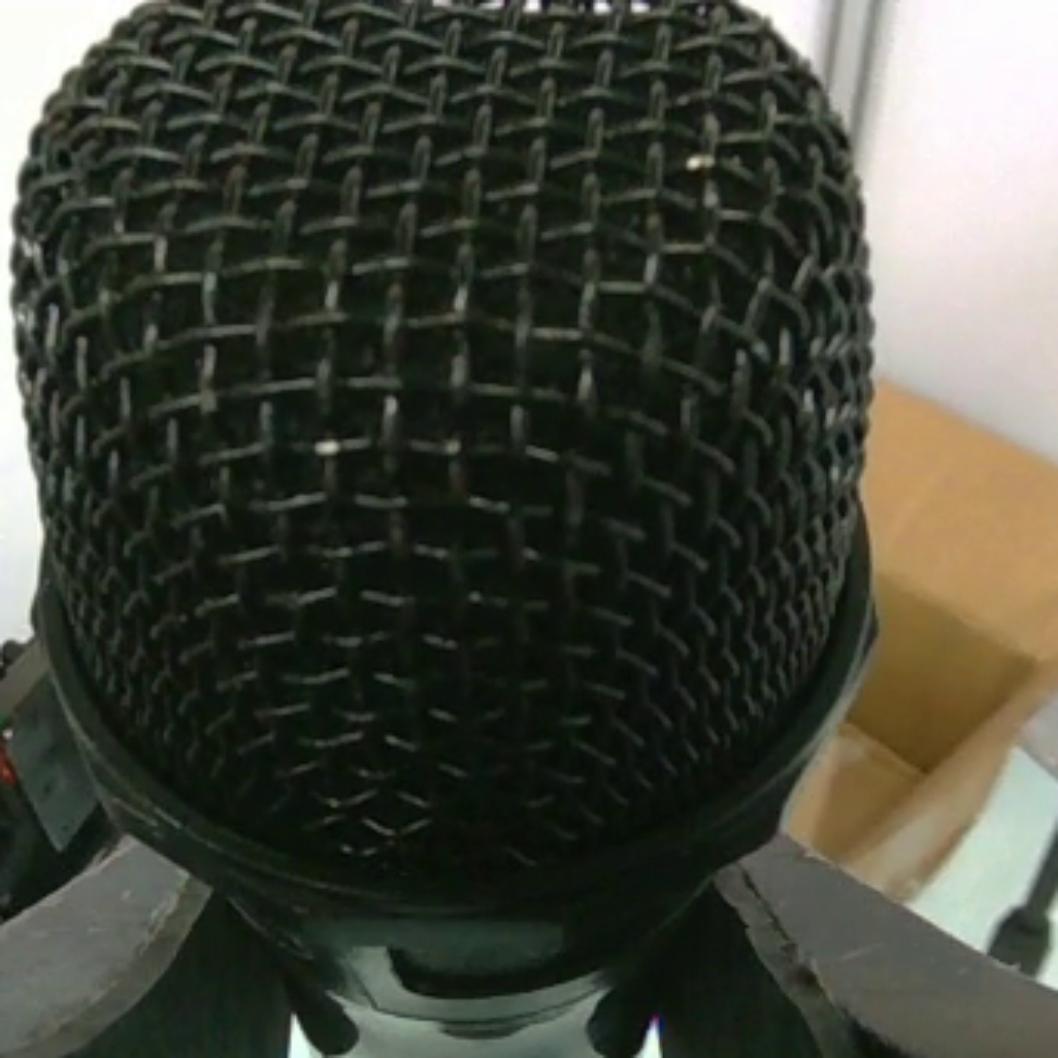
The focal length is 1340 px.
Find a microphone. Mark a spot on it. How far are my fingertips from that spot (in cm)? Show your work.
Where the fingertips would meet: pixel (473, 759), depth: about 14.9 cm
Microphone: pixel (443, 258), depth: about 6.2 cm
Forward = object depth - fingertip depth = 6.2 - 14.9 = -8.7 cm
Right of the fingertips: about -0.1 cm
Down from the fingertips: about -3.3 cm
Total distance = sqrt(forward^2 + right^2 + down^2) = sqrt((-8.7)^2 + (-0.1)^2 + (-3.3)^2) = 9.3 cm
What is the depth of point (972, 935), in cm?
73.7
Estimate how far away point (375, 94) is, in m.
0.063
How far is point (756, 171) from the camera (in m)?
0.065
